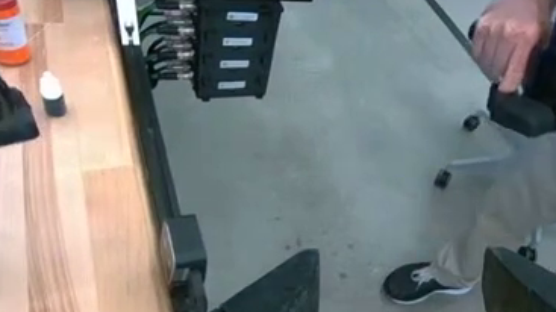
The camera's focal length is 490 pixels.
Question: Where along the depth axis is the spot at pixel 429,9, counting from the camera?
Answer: 8.8 feet.

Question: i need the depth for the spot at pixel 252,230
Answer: 4.9 feet.

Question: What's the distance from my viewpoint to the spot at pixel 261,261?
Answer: 4.7 feet.

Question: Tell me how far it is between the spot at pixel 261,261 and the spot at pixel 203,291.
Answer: 3.5 feet.

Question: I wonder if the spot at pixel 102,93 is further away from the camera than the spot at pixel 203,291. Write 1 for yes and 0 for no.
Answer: 1

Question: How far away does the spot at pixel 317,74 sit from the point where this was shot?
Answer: 6.8 feet.

